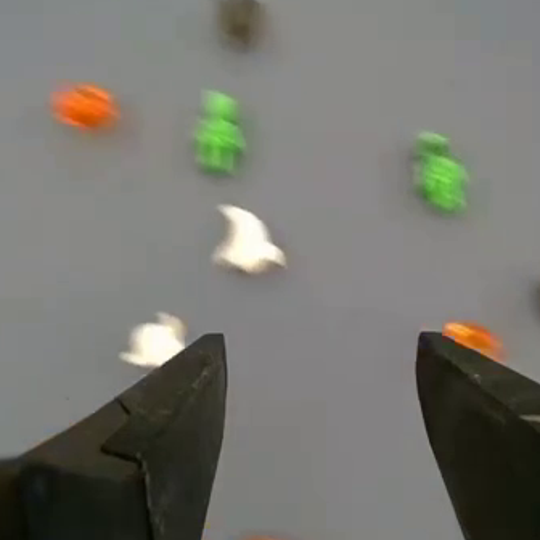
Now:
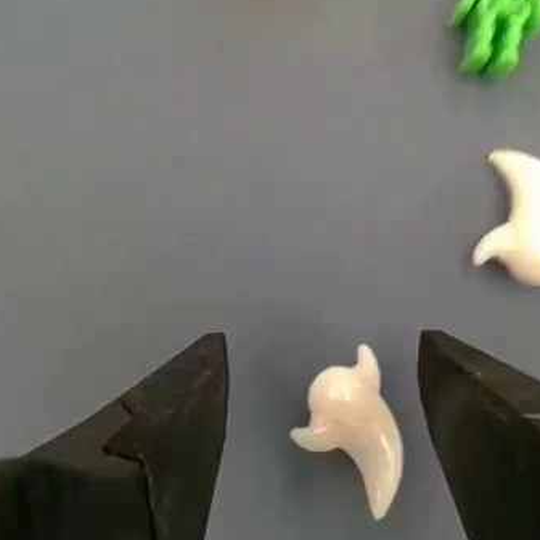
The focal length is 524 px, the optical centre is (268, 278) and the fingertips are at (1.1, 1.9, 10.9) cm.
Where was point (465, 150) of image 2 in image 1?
[206, 208]
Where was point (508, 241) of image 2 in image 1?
[229, 250]
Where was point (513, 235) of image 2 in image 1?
[231, 247]
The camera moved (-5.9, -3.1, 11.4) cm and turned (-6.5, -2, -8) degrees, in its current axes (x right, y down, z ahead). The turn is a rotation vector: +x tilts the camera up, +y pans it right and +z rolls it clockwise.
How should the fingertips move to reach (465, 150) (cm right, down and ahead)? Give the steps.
Same point in image 1: (206, 208)
Lens distortion: small
With the camera's turn undone = (206, 208) rotated by (6.5, 2, 8) degrees = (238, 140)
Disparity in x = 238 - 465 = -227 px
Pixels from centre = 238 - 268 = -30 px
Depth = (focal length × move right - pixels from centre × move ahead) / disparity = (524 × (-5.9) - (-30) × 11.4) / (-227) = (-3091.6 - (-342)) / (-227) = -2749.6 / (-227) = 12.1 cm
Right of the camera = (x - centre x) × depth / focal length = (465 - 268) × 12.1 / 524 = 4.5 cm
Down from the camera = (y - centre y) × depth / focal length = (150 - 278) × 12.1 / 524 = -3.0 cm
Offset = (right, down, depth) - fingertips = (4.5, -3.0, 12.1) - (1.1, 1.9, 10.9) = (3.4, -4.9, 1.2) cm
Between the fingers? no
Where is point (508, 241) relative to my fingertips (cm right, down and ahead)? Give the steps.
Same point in image 1: (229, 250)
Lens distortion: small
With the camera's turn undone = (229, 250) rotated by (6.5, 2, 8) degrees = (255, 186)
Disparity in x = 255 - 508 = -253 px
Pixels from centre = 255 - 268 = -13 px
Depth = (focal length × move right - pixels from centre × move ahead) / disparity = (524 × (-5.9) - (-13) × 11.4) / (-253) = (-3091.6 - (-148.2)) / (-253) = -2943.4 / (-253) = 11.6 cm
Right of the camera = (x - centre x) × depth / focal length = (508 - 268) × 11.6 / 524 = 5.3 cm
Down from the camera = (y - centre y) × depth / focal length = (241 - 278) × 11.6 / 524 = -0.8 cm
Offset = (right, down, depth) - fingertips = (5.3, -0.8, 11.6) - (1.1, 1.9, 10.9) = (4.2, -2.7, 0.7) cm
Between the fingers? no
